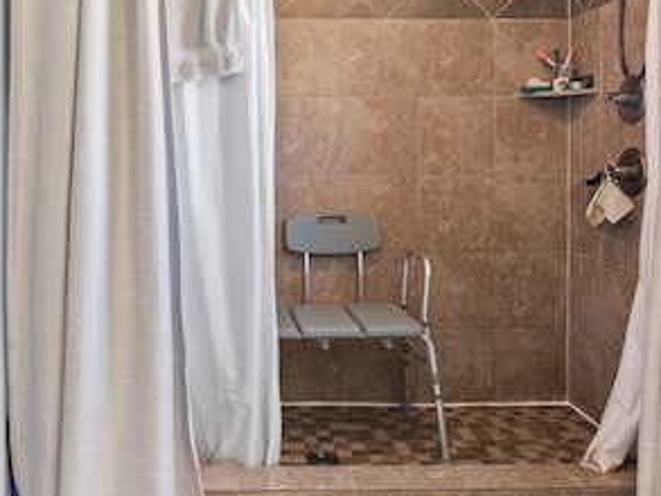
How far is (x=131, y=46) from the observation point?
1575 millimetres

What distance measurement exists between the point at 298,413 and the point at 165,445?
122 centimetres

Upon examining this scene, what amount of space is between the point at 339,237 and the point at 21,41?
1.49 metres

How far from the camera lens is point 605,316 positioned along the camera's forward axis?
2.68 m

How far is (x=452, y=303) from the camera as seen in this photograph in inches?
115

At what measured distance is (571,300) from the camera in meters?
2.96

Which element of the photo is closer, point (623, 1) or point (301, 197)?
point (623, 1)

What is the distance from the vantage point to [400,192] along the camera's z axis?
9.35 ft

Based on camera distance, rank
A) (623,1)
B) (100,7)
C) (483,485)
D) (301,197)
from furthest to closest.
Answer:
(301,197) > (623,1) > (483,485) > (100,7)

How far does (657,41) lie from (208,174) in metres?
1.26

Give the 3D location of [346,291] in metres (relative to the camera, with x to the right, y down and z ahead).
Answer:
(0.05, 0.17, 2.85)

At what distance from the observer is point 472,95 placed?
2.85 metres

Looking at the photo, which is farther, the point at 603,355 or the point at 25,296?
the point at 603,355

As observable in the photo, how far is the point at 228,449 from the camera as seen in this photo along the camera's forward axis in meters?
2.11

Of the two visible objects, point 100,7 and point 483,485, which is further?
point 483,485

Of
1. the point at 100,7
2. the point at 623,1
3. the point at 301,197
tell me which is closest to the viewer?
the point at 100,7

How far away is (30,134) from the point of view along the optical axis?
1603 millimetres

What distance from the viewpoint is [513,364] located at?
2.98 m

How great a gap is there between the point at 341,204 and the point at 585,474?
4.14 feet

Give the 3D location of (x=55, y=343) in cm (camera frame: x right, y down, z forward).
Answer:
(-66, 23, 160)

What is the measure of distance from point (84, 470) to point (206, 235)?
0.76 meters

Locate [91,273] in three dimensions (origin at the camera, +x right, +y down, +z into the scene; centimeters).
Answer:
(-55, 6, 154)

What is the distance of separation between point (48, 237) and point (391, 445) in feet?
4.59
